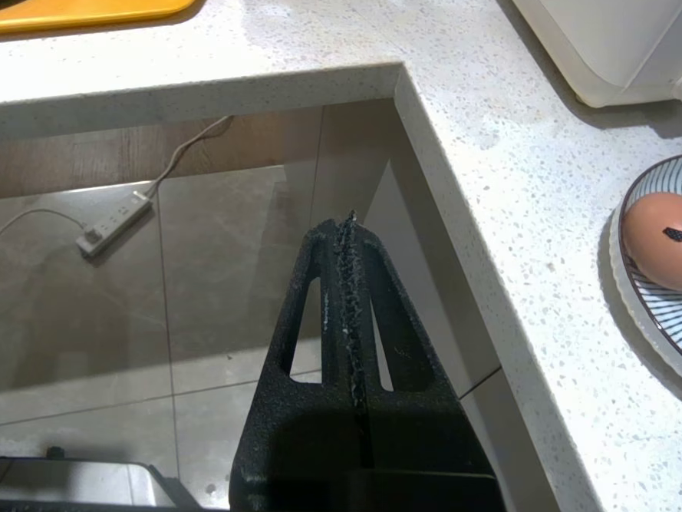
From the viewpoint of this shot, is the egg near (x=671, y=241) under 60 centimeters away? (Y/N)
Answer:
Y.
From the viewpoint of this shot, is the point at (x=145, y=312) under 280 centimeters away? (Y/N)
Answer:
Y.
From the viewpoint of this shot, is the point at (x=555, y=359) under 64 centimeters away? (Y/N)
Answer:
Y.
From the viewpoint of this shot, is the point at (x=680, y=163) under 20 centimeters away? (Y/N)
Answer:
N.
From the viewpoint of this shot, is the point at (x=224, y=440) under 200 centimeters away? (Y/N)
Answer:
Y.
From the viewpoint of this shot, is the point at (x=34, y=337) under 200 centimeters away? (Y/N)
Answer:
Y.
